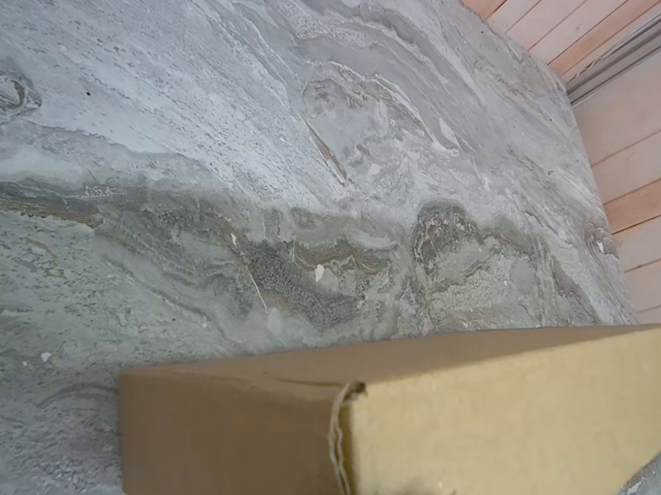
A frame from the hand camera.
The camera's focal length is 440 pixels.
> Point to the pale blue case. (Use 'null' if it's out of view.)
null
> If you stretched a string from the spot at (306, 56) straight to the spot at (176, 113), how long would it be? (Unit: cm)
13.7 centimetres.
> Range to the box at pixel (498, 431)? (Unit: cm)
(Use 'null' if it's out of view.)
10.7 centimetres.
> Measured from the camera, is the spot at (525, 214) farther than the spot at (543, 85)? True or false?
False.
